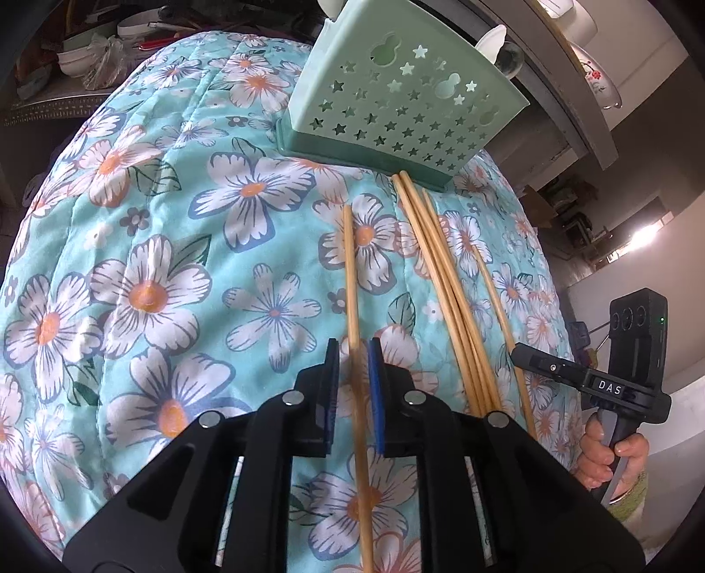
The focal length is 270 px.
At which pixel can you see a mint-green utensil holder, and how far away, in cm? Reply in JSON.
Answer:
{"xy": [395, 106], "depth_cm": 16.9}

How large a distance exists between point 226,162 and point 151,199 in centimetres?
5.3

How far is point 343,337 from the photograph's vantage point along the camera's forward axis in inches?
5.56

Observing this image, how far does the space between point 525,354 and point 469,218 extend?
14.3 cm

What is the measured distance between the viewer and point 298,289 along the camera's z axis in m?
0.141

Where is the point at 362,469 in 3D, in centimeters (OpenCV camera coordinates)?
(0.4, 9.5, 11.2)

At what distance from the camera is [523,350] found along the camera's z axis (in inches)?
7.63

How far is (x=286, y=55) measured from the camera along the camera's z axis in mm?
240

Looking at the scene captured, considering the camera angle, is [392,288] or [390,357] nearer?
[390,357]

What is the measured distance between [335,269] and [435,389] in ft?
0.321

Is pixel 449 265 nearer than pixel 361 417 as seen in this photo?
No

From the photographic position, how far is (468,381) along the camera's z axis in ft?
0.545

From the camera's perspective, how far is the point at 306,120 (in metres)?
0.164

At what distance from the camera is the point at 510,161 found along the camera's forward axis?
503 millimetres

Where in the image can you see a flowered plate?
(594, 74)

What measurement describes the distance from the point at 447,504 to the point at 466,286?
0.189 meters

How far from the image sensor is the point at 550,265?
200.7 cm

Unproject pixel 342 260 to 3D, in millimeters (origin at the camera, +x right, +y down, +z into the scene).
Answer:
(-7, -12, 163)

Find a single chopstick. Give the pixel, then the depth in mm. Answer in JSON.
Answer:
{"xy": [350, 264], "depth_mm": 162}
